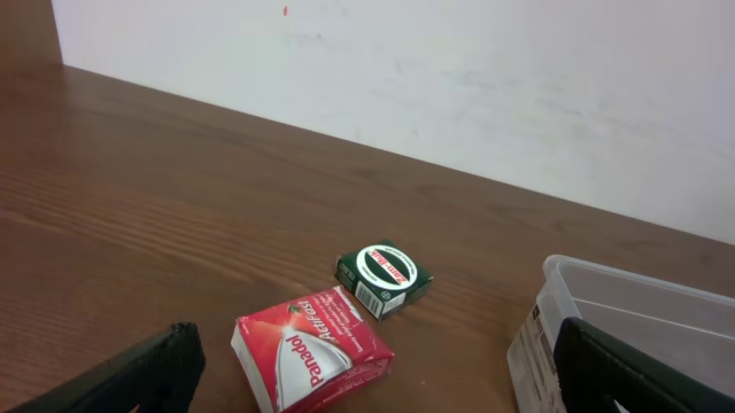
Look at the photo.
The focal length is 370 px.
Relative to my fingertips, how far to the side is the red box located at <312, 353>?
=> left 36 mm
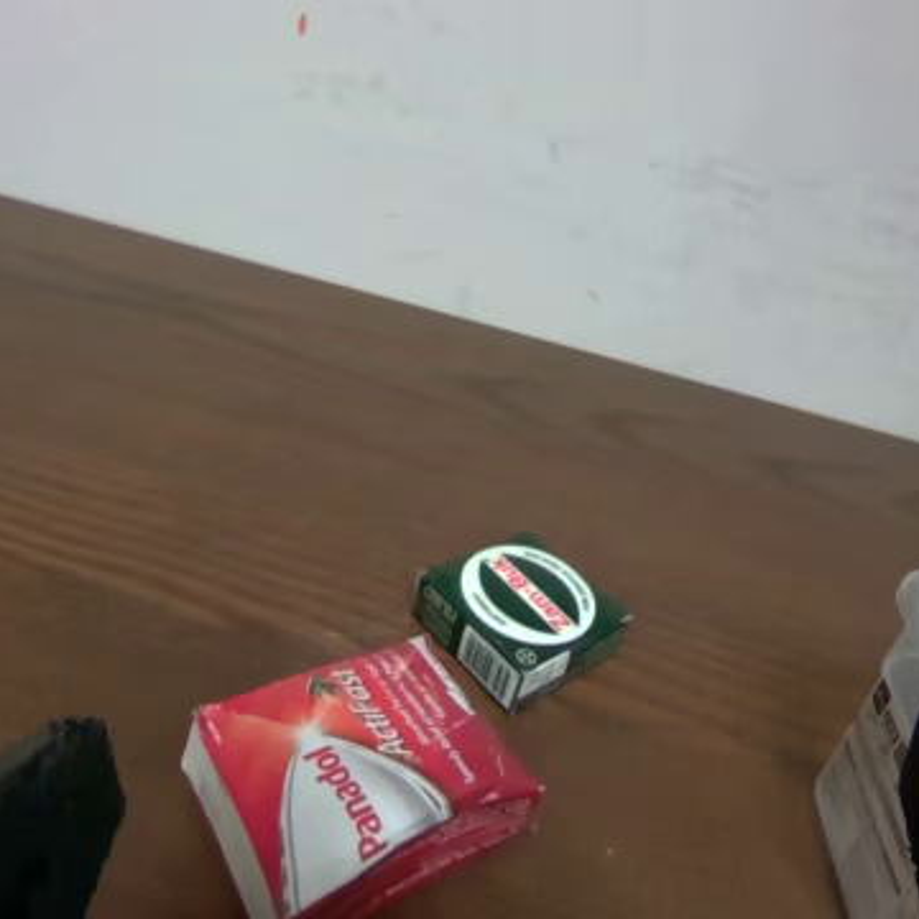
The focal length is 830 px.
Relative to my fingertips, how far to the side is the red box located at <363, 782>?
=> left 37 mm
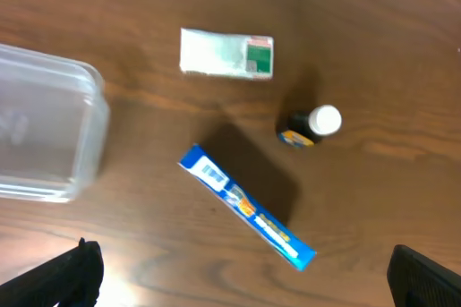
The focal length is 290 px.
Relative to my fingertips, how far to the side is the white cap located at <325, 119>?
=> right 84 mm
